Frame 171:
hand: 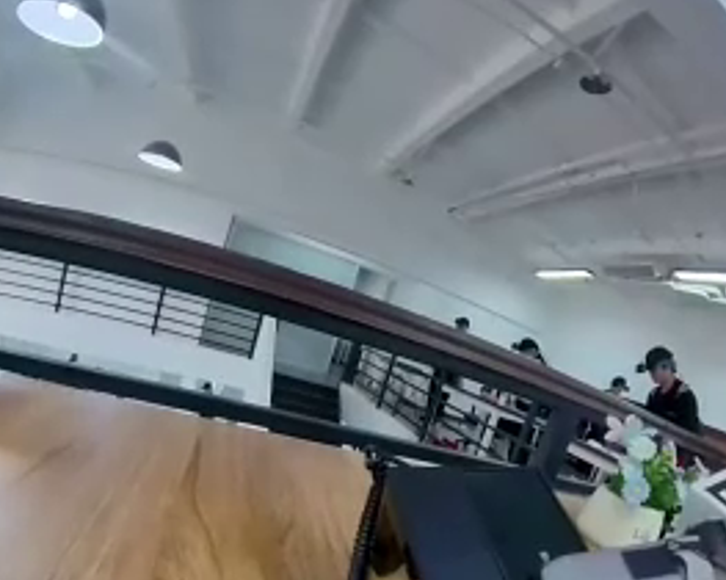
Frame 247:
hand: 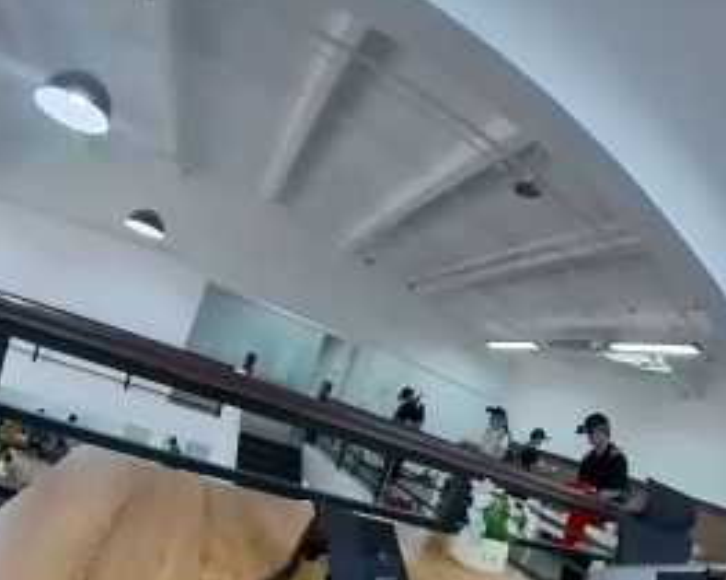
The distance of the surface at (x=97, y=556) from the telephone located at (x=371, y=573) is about 0.34 m.
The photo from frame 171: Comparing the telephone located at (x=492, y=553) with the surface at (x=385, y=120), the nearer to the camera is the telephone located at (x=492, y=553).
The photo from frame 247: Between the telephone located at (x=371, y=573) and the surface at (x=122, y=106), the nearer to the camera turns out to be the telephone located at (x=371, y=573).
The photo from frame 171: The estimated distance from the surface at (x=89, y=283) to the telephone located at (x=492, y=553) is 6.12 m.
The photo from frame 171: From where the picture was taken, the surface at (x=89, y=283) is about 5.11 m away.
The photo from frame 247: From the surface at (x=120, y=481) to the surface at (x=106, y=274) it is 5.90 m.
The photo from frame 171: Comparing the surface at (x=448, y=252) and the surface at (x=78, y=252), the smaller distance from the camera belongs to the surface at (x=78, y=252).
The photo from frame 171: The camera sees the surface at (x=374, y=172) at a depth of 6.00 m.
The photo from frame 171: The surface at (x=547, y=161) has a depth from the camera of 4.36 m.
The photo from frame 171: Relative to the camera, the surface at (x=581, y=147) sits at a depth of 3.89 m.
